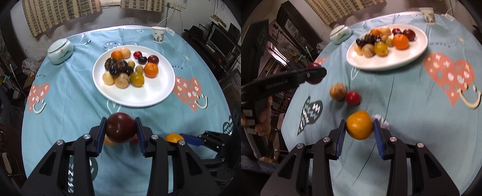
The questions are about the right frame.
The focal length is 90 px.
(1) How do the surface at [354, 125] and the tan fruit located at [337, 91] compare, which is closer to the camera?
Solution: It looks like the surface at [354, 125] is nearer.
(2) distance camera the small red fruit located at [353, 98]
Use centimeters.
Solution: Roughly 19.2 centimeters.
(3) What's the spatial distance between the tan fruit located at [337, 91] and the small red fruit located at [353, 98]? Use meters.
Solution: About 0.046 meters apart.
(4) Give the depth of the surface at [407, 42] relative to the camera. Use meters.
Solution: Depth: 0.184 meters.
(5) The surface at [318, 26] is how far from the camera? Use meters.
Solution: Approximately 1.072 meters.
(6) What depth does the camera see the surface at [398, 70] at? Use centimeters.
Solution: I'd say 18.6 centimeters.
